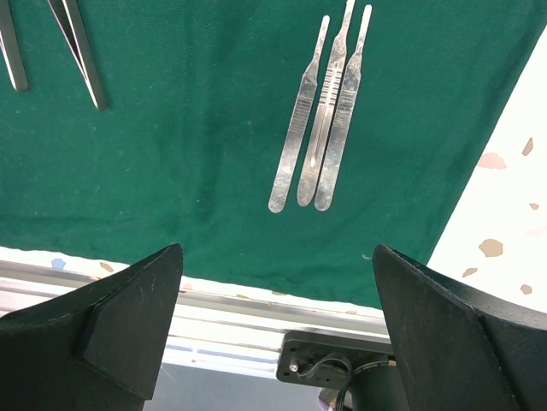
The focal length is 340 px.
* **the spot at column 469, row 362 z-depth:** 0.073m
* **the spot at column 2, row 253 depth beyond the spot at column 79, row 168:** 0.051m
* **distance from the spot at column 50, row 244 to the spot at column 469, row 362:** 0.294m
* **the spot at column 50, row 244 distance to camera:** 0.264m
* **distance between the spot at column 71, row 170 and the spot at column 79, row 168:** 0.007m
